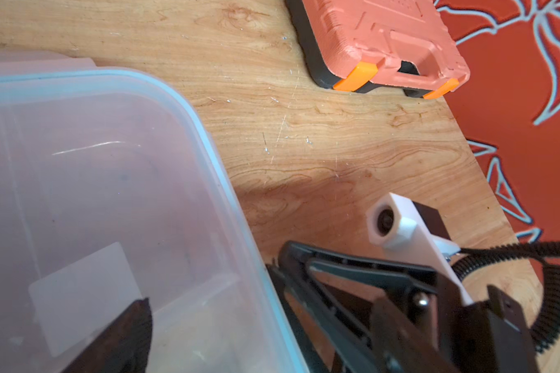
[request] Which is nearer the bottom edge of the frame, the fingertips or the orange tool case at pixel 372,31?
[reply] the fingertips
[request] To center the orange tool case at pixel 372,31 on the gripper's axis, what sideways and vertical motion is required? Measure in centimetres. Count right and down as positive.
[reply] 12.5, -6.6
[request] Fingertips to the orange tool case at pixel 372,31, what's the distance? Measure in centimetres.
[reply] 29.3
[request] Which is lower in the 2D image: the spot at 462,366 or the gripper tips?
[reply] the spot at 462,366
